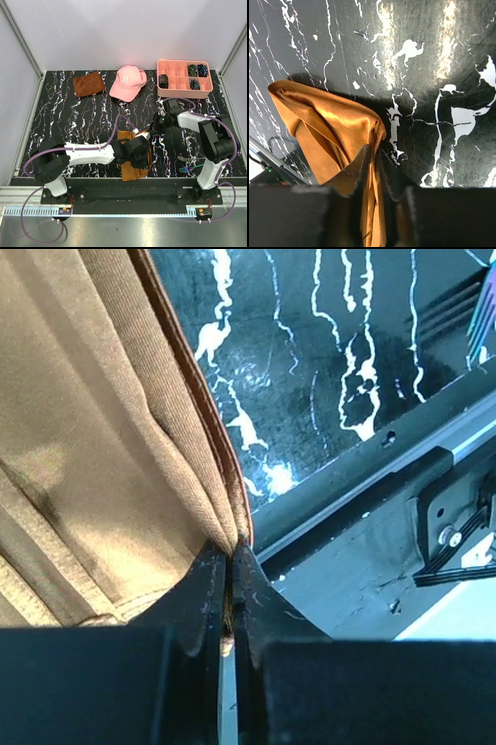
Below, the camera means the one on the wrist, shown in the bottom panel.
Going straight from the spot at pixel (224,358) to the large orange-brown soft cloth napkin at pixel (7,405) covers 2.9 inches.
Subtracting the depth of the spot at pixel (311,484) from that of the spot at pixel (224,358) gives -2.7 inches.
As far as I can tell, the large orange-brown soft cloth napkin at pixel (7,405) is 5.5 inches from the camera.
